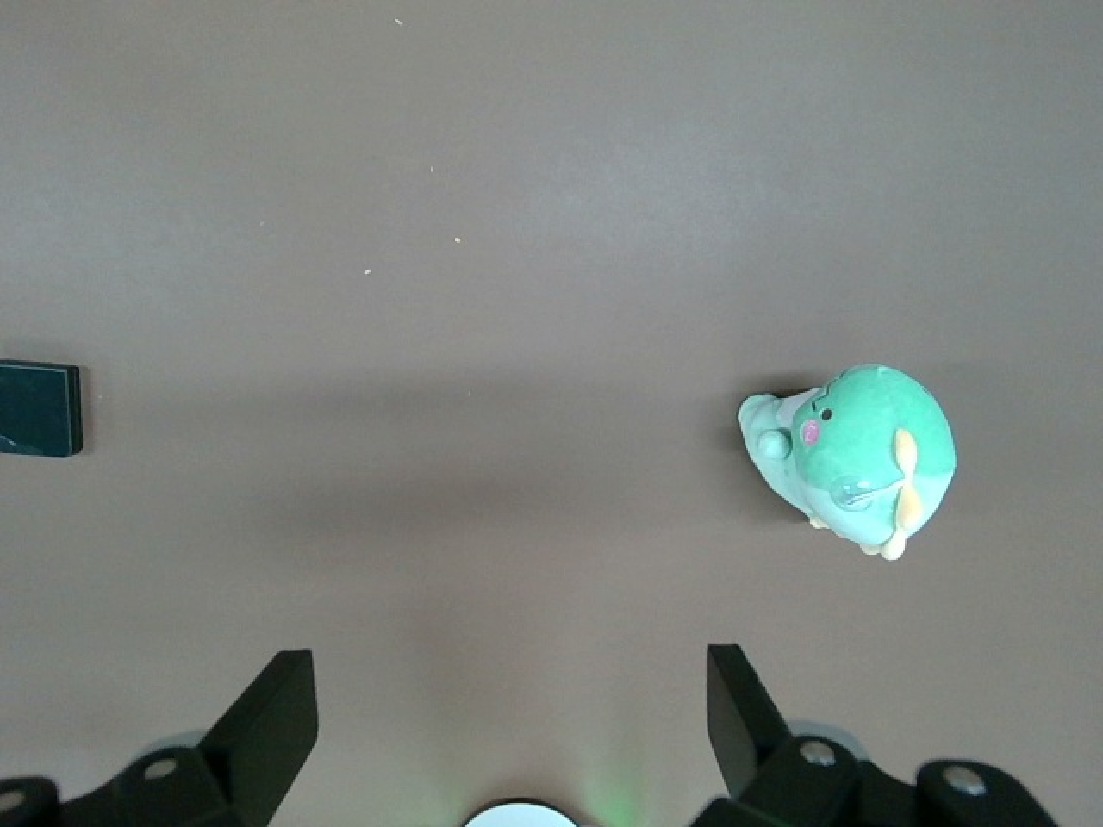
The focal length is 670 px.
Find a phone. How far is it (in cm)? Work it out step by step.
Position in the image: (38, 409)
Opposite edges: (41, 364), (41, 455)
Size in pixels = 455 - 364 = 91 px
Physical size ≈ 8.4 cm
Depth = focal length * physical size / size in pixels = 670 * 8.4 / 91 = 61.8 cm
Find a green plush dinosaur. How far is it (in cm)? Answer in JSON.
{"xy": [857, 455], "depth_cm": 42.9}
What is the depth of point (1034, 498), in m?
0.608
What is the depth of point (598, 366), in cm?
59.0
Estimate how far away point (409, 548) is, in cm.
62.9
